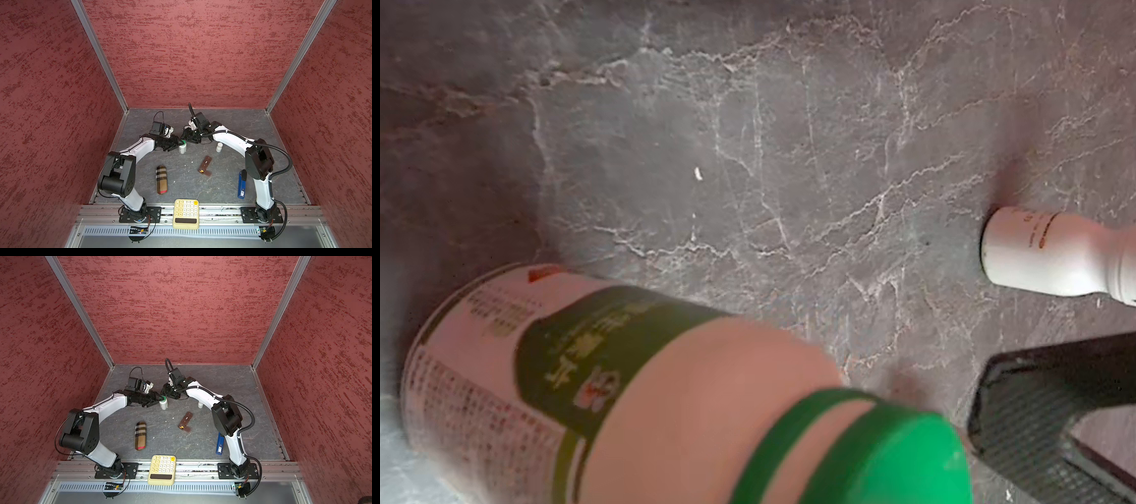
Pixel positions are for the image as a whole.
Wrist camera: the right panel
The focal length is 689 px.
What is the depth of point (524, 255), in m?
0.161
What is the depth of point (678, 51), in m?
0.185
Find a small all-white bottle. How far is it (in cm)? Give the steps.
Position in the image: (1073, 265)
Endpoints: (1071, 296), (1082, 216)
Span in pixels = √((1082 − 1071)² + (296 − 216)²) = 81 px
True span ≈ 3.3 cm
Depth = focal length × true span ÷ span in pixels = 689 × 3.3 ÷ 81 = 28.1 cm
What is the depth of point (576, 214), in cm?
16.9
